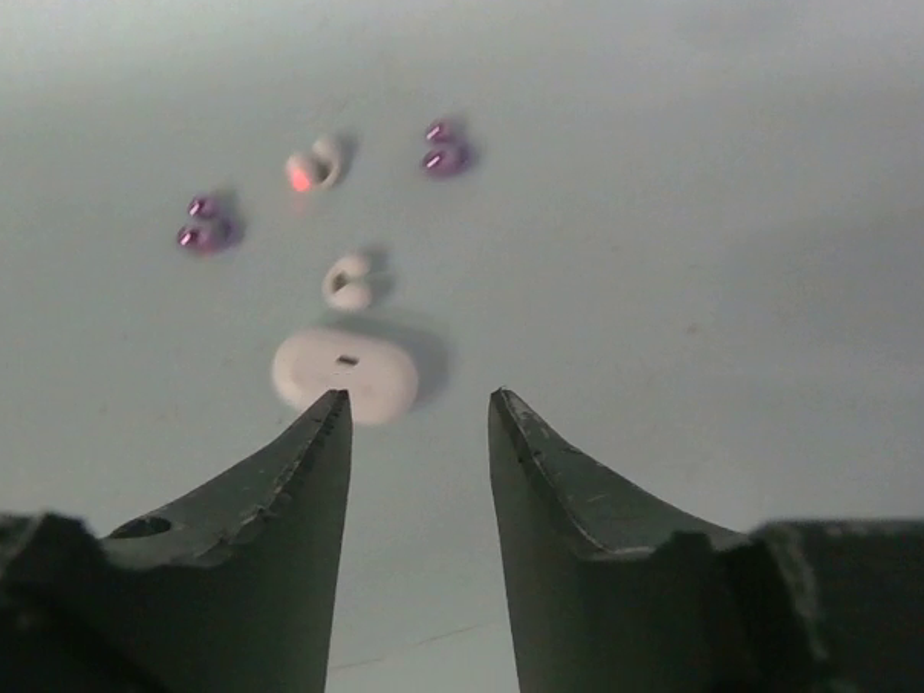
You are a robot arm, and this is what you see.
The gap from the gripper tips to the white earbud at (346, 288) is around 17.8 cm.
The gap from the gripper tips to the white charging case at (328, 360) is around 16.0 cm.
